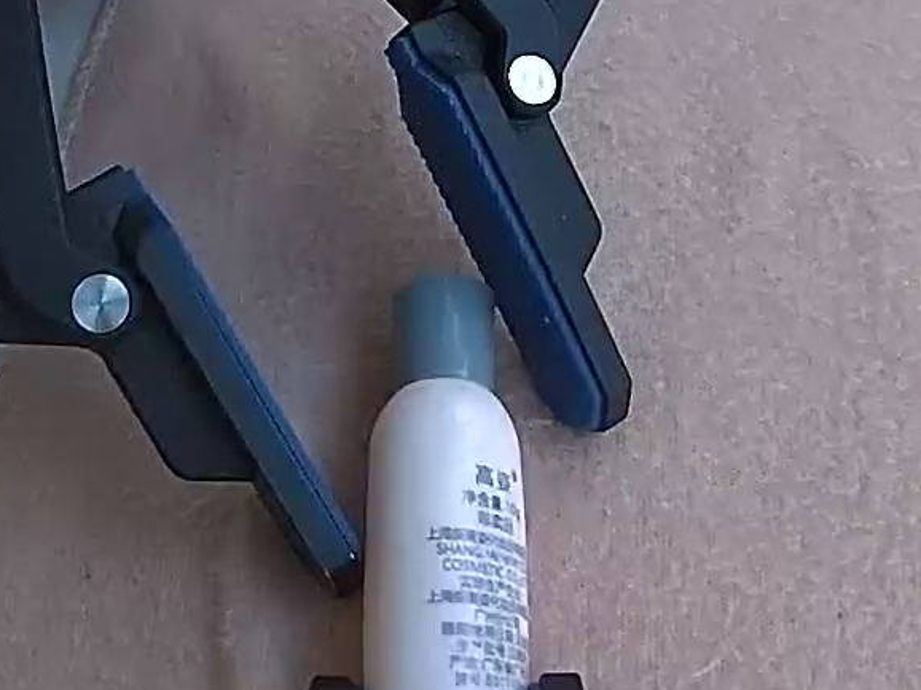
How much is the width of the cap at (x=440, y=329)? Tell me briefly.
The span of the cap at (x=440, y=329) from edge to edge is 1.4 centimetres.

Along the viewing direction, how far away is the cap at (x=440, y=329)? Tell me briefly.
The camera sees the cap at (x=440, y=329) at a depth of 13.6 centimetres.

